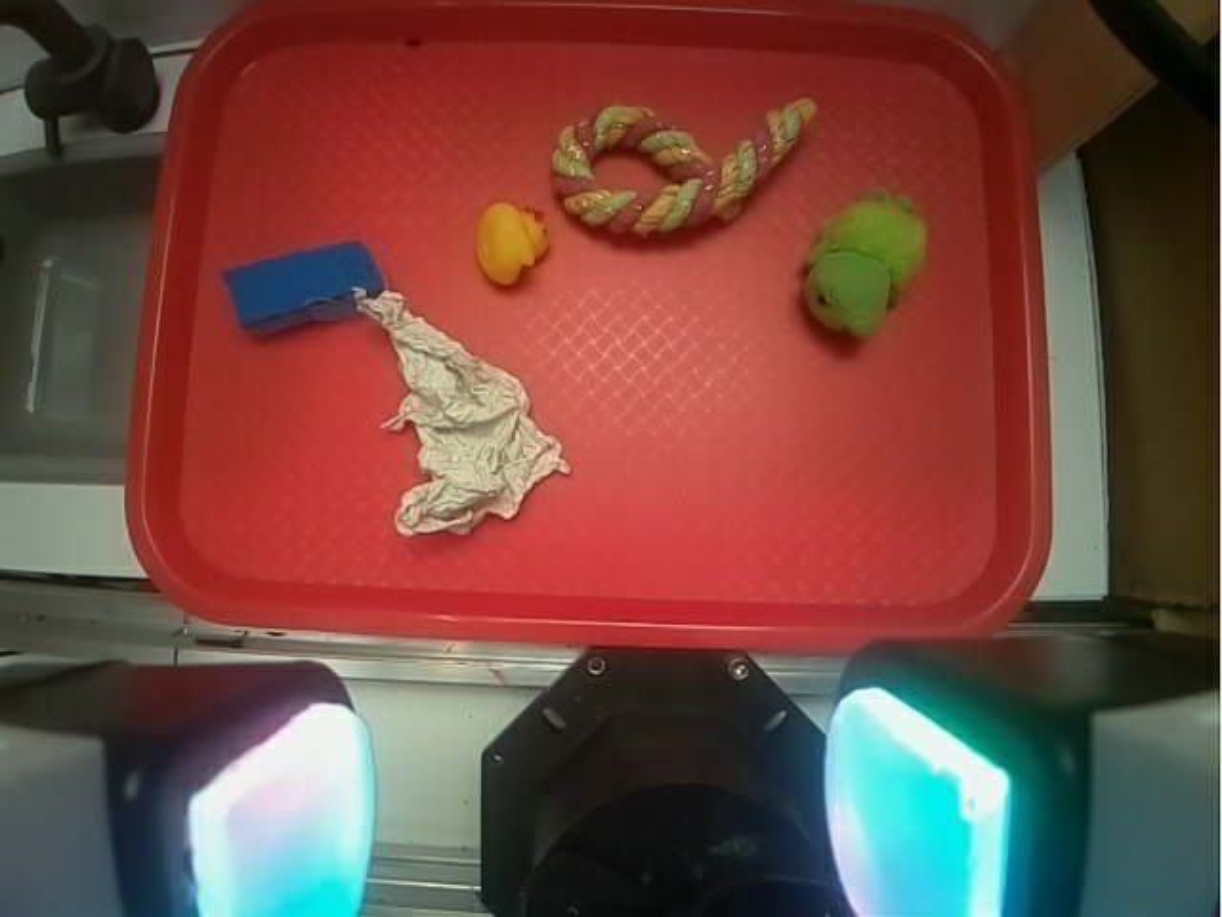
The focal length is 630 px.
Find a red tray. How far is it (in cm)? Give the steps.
Location: (613, 574)
Edges: (144, 325), (1043, 325)
Span in the image = 1043 − 144 = 899 px
Actual span ≈ 41.3 cm
Depth = focal length × actual span ÷ span in the image = 630 × 41.3 ÷ 899 = 28.9 cm
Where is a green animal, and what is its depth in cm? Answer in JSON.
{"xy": [862, 266], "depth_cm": 26.0}
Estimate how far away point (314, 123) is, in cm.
30.1
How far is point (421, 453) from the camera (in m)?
0.28
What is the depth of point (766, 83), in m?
0.30
